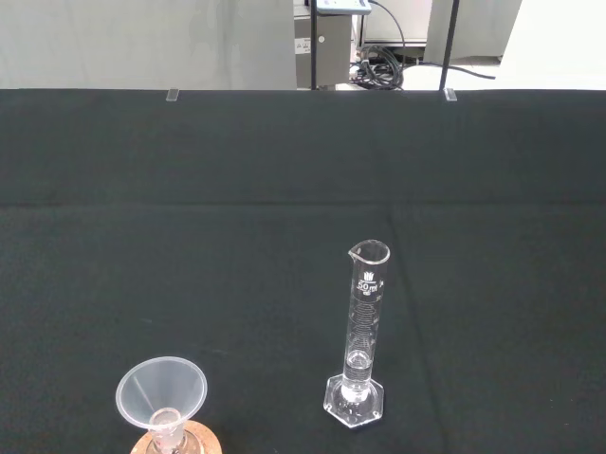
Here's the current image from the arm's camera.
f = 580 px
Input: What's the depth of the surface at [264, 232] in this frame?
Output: Approximately 754 mm.
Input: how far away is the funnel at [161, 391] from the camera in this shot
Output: Approximately 441 mm.
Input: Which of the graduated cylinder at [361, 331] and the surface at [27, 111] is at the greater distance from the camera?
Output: The surface at [27, 111].
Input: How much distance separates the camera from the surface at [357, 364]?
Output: Approximately 517 mm.
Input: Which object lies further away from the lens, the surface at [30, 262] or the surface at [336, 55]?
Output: The surface at [336, 55].
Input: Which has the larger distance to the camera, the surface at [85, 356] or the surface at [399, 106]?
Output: The surface at [399, 106].
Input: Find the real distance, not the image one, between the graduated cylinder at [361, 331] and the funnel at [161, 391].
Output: Approximately 168 mm.
